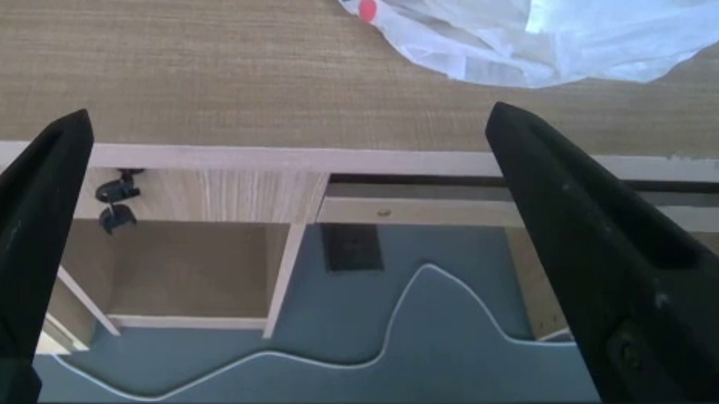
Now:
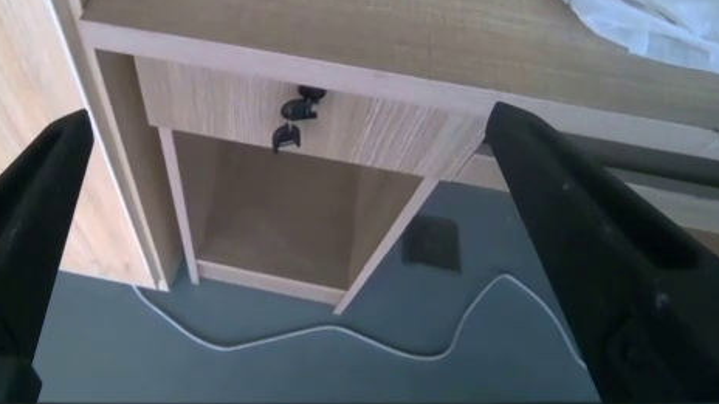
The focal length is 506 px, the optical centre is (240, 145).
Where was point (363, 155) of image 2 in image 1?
[214, 214]
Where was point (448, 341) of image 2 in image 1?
[380, 344]
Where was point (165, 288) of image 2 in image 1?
[83, 348]
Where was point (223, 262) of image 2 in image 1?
[137, 312]
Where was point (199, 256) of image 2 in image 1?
[109, 311]
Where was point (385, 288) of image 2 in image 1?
[312, 302]
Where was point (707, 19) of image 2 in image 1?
[508, 42]
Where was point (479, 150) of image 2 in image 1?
[329, 192]
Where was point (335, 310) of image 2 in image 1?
[264, 334]
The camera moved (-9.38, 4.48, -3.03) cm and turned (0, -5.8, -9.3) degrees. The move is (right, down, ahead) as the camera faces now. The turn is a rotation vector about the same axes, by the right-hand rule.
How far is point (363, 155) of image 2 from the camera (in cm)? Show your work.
Same point in image 1: (214, 214)
Lens distortion: small
Without the rotation = (214, 214) rotated by (0, 5.8, 9.3) degrees = (254, 213)
Parallax in x = 254 - 363 = -109 px
Pixels from centre = 254 - 240 = 14 px
Depth = (focal length · move right - pixels from centre · move ahead) / parallax = (506 · (-9.38) - 14 · (-3.03)) / (-109) = (-4746.28 - (-42.42)) / (-109) = -4703.86 / (-109) = 43.2 cm
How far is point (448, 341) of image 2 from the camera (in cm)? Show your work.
Same point in image 1: (380, 344)
Lens distortion: small
Without the rotation = (380, 344) rotated by (0, 5.8, 9.3) degrees = (401, 375)
Parallax in x = 401 - 448 = -47 px
Pixels from centre = 401 - 240 = 161 px
Depth = (focal length · move right - pixels from centre · move ahead) / parallax = (506 · (-9.38) - 161 · (-3.03)) / (-47) = (-4746.28 - (-487.83)) / (-47) = -4258.45 / (-47) = 90.6 cm
